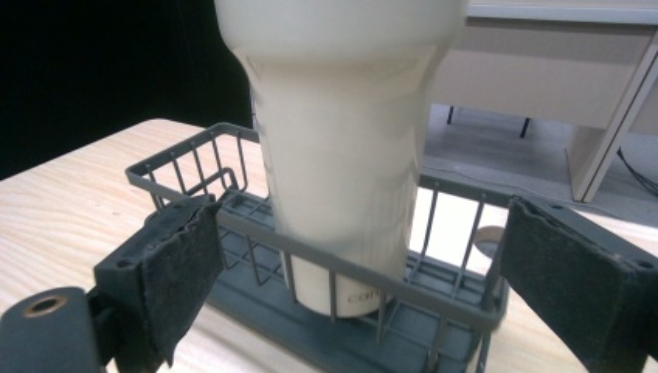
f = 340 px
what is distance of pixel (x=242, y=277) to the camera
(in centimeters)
Around 25 centimeters.
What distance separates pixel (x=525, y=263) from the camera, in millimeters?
Looks like 88 millimeters.
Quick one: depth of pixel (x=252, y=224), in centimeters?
Depth: 17 centimeters.
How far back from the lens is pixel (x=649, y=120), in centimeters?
The camera is 126 centimeters from pixel (x=649, y=120).
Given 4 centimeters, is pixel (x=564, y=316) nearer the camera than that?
no
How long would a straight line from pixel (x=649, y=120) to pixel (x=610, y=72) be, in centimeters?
About 24 centimeters.
